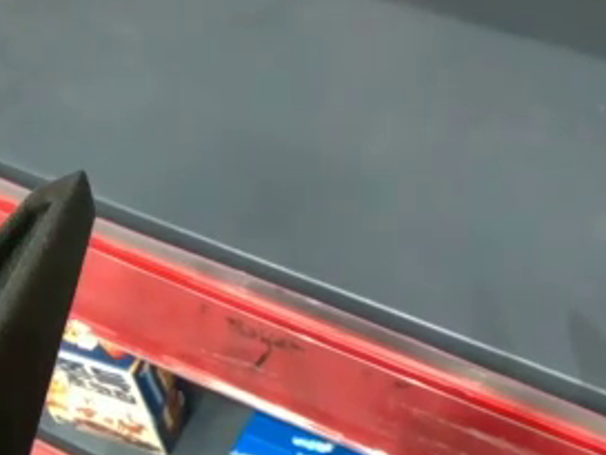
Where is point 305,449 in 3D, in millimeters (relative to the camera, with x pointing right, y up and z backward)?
(1, -138, -452)

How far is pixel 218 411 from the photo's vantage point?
22.61 inches

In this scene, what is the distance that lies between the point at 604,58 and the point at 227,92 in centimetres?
15.6

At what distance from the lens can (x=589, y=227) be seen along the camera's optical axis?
25.2cm

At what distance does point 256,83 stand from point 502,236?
0.365 feet

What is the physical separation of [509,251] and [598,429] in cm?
6.3

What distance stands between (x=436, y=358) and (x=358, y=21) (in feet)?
0.498

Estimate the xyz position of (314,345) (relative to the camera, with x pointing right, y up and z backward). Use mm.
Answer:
(4, -38, -237)

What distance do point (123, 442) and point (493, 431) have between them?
0.408m

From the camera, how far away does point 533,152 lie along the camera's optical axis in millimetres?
269

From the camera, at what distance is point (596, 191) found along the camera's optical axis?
26.0 cm

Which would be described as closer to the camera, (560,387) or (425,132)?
(560,387)

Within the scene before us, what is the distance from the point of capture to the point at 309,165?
26.4cm

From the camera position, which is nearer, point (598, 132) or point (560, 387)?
point (560, 387)

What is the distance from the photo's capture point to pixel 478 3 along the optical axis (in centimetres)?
31.4

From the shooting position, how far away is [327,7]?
309 millimetres

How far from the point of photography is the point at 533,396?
0.219 meters

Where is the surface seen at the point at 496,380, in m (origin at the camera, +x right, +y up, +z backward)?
(0.059, -0.047, -0.222)

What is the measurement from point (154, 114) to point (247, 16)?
2.50 inches

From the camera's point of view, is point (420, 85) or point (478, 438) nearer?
point (478, 438)

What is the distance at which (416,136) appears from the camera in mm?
273
